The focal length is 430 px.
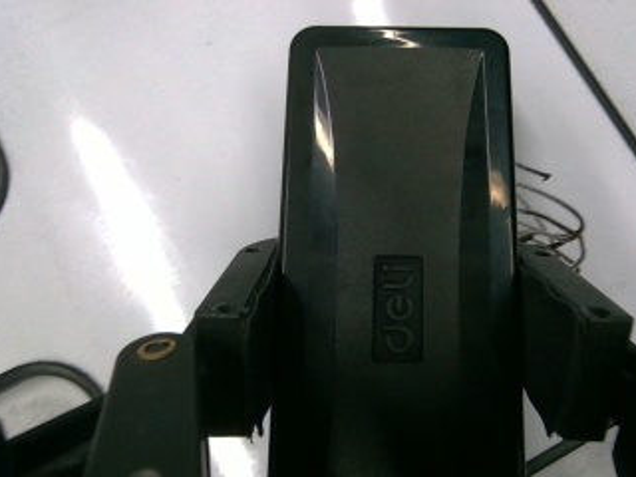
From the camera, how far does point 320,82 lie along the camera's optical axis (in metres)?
0.083

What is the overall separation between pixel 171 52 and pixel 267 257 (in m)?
0.082

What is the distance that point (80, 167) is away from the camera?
126 millimetres

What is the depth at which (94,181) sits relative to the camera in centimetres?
12.5

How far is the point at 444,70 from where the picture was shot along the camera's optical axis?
81 millimetres

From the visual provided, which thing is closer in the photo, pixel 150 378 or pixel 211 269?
pixel 150 378

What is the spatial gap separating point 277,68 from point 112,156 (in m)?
0.053

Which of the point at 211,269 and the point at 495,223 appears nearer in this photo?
the point at 495,223

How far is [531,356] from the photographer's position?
0.070 m

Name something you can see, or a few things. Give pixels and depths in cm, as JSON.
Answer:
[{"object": "box", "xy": [394, 217], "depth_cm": 7.7}]

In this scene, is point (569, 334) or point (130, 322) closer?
point (569, 334)

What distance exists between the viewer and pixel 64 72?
13.2 centimetres

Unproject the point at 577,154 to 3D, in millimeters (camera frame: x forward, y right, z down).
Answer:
(118, 74, -24)

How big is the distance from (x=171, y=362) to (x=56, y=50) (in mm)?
120

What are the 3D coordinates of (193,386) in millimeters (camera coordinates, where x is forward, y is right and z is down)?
(52, -15, 18)

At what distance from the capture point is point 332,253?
7.7 centimetres

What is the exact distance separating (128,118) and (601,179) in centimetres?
13.6

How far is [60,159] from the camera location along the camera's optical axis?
0.417 feet
